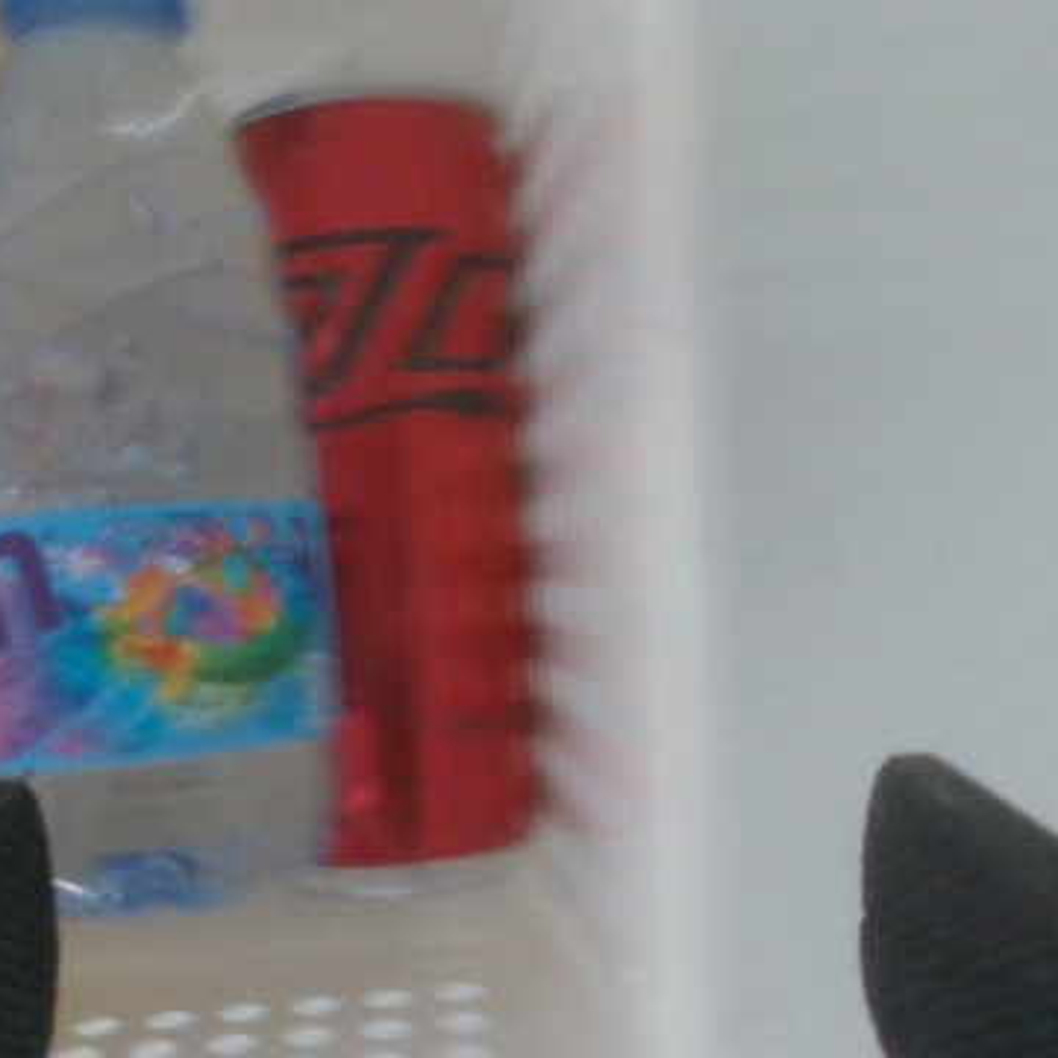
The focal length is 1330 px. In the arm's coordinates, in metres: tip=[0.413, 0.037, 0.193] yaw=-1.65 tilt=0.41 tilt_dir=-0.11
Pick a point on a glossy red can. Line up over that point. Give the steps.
Glossy red can: at (407, 471)
Where the gripper would land: (435, 703)
Offset right in the picture: about -0.004 m
Offset up in the picture: about 0.045 m
Picture right, in the arm's axes = (cos(yaw), sin(yaw)) = (cos(-1.65), sin(-1.65)) = (-0.079, -0.997)
Picture up, in the arm's axes = (-sin(yaw), cos(yaw)) = (0.997, -0.079)
Move = offset right * picture right + offset up * picture up = -0.004 * (-0.079, -0.997) + 0.045 * (0.997, -0.079) = (0.045, 0.000) m
New position = tip + move = (0.413, 0.037) + (0.045, 0.000) = (0.458, 0.037) m
Distance to move = sqrt(0.045^2 + 0.000^2) = 0.045 m
Lined up to begin with (within 0.02 m)? 0.045 >= 0.02, so no
